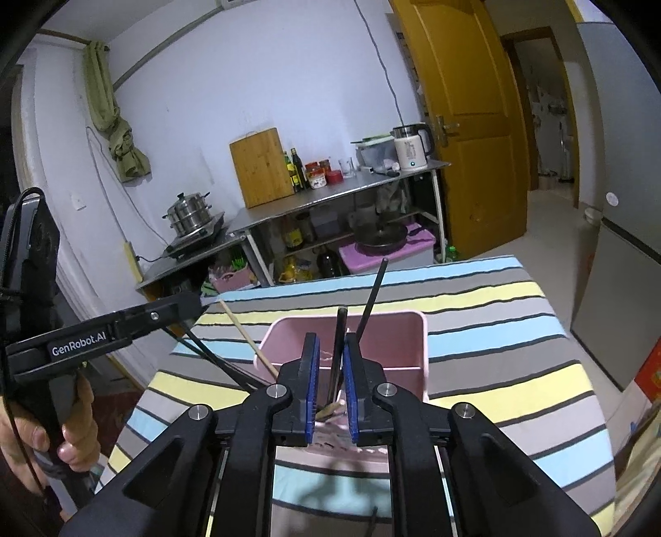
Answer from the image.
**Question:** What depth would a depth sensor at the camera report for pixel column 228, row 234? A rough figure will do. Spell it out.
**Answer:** one hundred twenty centimetres

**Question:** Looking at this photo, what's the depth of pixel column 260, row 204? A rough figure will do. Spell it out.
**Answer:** one hundred forty-eight centimetres

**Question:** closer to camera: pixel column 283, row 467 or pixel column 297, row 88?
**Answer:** pixel column 283, row 467

